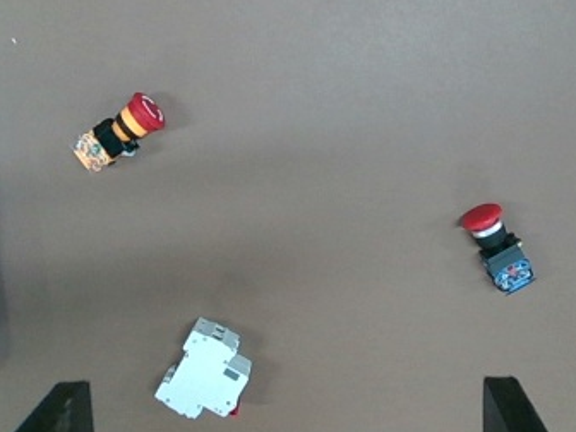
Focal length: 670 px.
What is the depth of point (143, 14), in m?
0.595
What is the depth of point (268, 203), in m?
0.615
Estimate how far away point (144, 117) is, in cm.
57.3
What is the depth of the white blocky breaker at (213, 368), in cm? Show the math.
Physical size ≈ 8.5 cm
Opposite edges: (187, 417), (233, 333)
Size in pixels = √((233 - 187)² + (417 - 333)²) = 96 px
Distance = focal length × physical size / size in pixels = 670 × 8.5 / 96 = 59.3 cm
